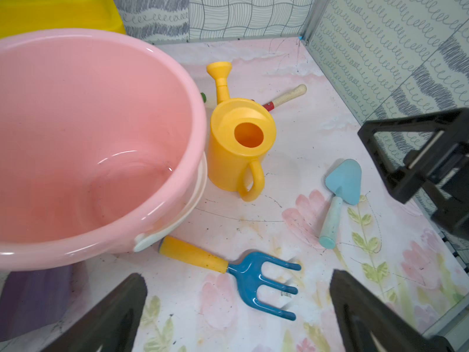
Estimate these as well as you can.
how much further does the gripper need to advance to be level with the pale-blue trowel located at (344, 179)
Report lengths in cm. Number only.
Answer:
29.3
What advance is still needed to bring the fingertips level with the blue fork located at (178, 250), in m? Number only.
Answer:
0.141
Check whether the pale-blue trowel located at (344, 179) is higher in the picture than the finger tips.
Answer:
yes
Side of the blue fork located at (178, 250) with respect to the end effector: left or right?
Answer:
left
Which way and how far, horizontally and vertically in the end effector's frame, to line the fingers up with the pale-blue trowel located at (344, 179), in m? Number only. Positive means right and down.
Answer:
0.219, 0.108
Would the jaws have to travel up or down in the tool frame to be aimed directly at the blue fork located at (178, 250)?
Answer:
down
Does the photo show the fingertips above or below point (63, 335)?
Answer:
above
